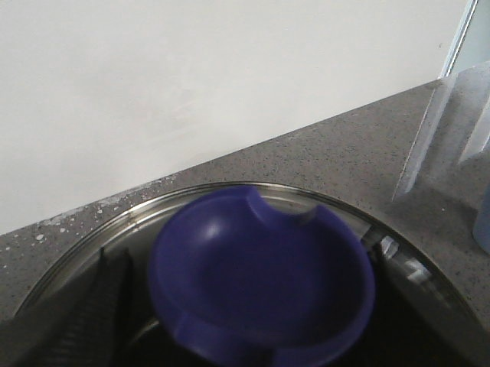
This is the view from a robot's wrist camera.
Query: Which direction and how far sideways to align the fingertips with the light blue ribbed cup seen at x=478, y=235?
[A] right by 0.235 m
[B] left by 0.235 m
Result: [A] right by 0.235 m
Query: What is the depth value of the light blue ribbed cup seen at x=478, y=235?
[A] 0.080 m
[B] 0.378 m
[C] 0.174 m
Result: [B] 0.378 m
